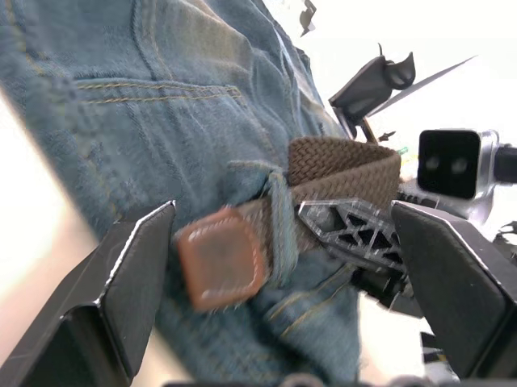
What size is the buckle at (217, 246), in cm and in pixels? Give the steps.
True size ≈ 3.2 cm
Opposite edges: (209, 215), (233, 303)
Size in pixels = √((233 − 209)² + (303 − 215)²) = 91 px
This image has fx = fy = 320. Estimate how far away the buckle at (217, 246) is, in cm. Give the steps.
Distance = focal length × true size ÷ size in pixels = 320 × 3.2 ÷ 91 = 11.3 cm
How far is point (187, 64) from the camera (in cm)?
17.2
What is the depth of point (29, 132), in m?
0.09
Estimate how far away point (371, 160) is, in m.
0.18
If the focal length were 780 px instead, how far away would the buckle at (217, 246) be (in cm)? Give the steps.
Distance = focal length × true size ÷ size in pixels = 780 × 3.2 ÷ 91 = 27.4 cm
